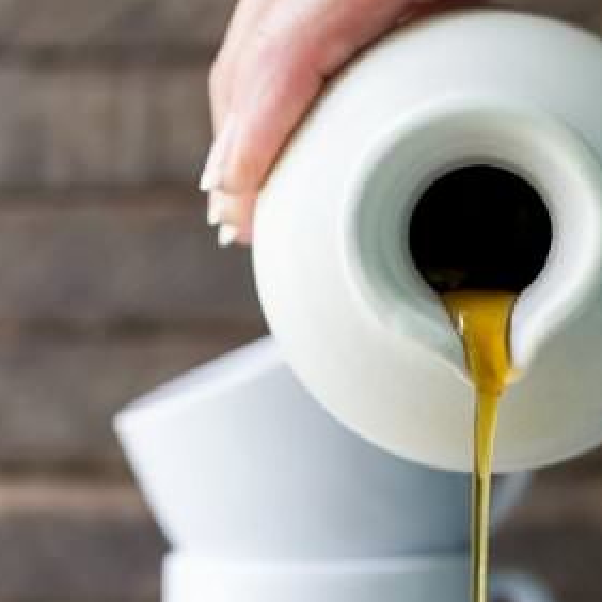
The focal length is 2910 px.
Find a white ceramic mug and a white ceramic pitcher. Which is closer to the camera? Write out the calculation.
White ceramic mug: pixel (282, 470), depth ≈ 66.1 cm
White ceramic pitcher: pixel (583, 280), depth ≈ 47.9 cm
Depths: 47.9 < 66.1
Closer: white ceramic pitcher
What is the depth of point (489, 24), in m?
0.50
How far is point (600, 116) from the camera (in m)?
0.49
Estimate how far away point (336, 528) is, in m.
0.67
